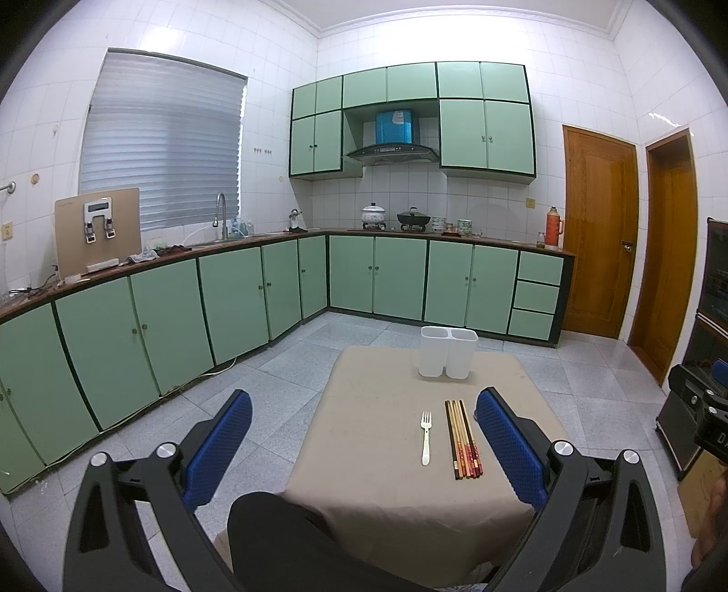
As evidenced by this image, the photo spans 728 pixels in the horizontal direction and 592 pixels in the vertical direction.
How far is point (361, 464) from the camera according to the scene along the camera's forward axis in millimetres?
448

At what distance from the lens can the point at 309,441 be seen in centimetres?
50.1

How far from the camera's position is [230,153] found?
188.6 cm

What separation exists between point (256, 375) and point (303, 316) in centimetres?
83.5

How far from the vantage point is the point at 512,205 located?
2171 millimetres

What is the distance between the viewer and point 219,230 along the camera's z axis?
1.953 metres

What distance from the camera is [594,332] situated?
209.6cm

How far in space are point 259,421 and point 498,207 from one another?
98.79 inches

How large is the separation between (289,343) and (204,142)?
175.0 cm

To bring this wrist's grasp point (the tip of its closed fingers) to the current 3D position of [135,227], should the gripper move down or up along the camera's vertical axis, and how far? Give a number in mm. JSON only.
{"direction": "up", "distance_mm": 484}

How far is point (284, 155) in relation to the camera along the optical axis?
2.454 meters

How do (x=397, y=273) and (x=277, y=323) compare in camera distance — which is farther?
(x=397, y=273)

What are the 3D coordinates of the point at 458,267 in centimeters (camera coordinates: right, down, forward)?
(73.6, -33.2, 206.9)

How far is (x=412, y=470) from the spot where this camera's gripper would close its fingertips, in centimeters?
40.2

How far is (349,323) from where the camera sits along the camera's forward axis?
243.5 cm

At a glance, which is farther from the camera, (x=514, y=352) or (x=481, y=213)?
(x=481, y=213)

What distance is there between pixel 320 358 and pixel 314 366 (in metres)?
0.121

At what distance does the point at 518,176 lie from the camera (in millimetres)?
1777

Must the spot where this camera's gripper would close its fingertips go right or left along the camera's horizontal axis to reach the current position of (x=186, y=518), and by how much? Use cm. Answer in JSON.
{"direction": "left", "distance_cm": 4.7}

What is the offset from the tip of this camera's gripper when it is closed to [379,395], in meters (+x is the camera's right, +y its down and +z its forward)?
(0.039, 0.173, 0.523)

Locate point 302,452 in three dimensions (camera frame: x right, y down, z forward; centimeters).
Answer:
(-11.6, 27.0, 47.1)

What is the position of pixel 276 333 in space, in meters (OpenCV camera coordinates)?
(-0.650, 0.177, 2.000)

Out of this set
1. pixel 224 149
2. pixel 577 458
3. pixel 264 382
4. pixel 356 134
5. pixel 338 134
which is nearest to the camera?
pixel 577 458

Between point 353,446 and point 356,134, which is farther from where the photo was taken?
point 356,134

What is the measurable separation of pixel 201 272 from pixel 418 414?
1.374m

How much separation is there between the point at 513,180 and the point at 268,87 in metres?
2.472

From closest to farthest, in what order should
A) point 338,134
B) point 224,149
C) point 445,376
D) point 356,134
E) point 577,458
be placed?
point 577,458, point 445,376, point 224,149, point 338,134, point 356,134
